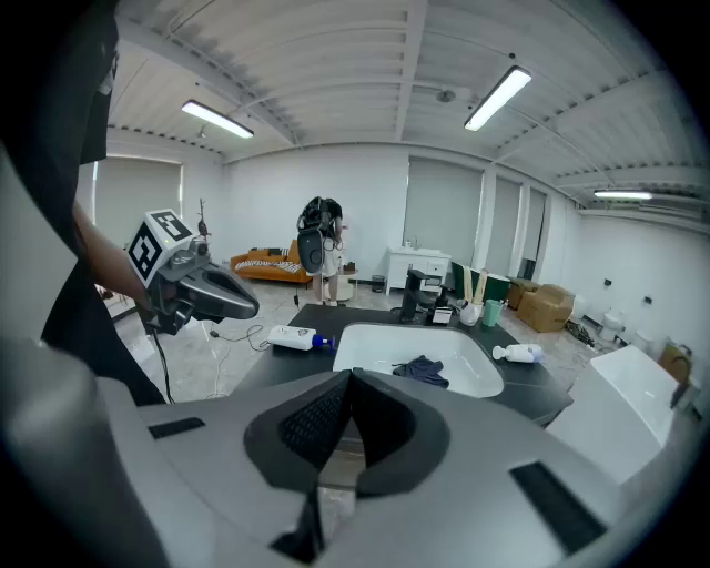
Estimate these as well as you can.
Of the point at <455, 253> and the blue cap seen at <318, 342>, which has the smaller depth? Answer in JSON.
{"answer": "blue cap seen at <318, 342>"}

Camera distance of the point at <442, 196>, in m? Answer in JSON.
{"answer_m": 2.763}

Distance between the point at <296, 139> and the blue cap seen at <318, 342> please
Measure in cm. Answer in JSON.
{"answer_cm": 372.8}

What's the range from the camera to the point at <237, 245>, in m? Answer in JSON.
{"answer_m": 3.354}

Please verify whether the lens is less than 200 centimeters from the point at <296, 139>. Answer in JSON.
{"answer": false}

